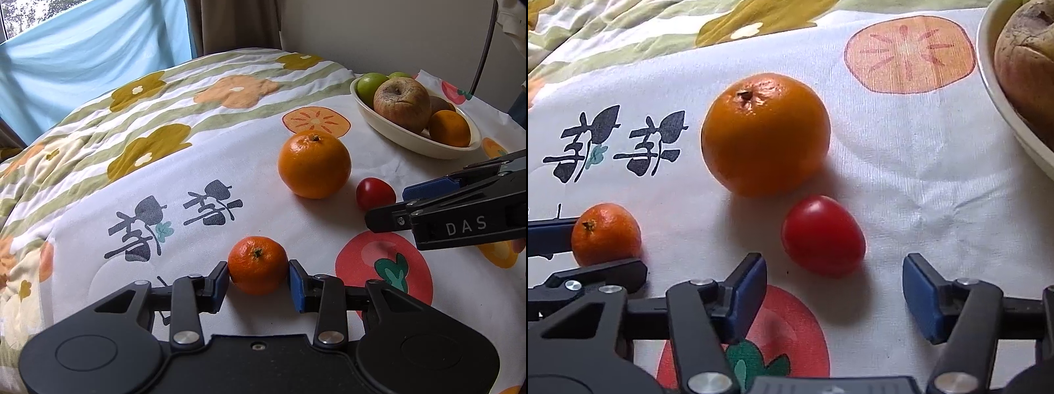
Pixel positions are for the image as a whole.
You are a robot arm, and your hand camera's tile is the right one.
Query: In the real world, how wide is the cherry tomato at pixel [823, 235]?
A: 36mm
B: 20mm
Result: A
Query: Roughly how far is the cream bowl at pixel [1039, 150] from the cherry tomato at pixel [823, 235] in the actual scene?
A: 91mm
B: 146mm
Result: A
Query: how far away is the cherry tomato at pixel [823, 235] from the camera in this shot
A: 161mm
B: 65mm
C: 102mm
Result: A
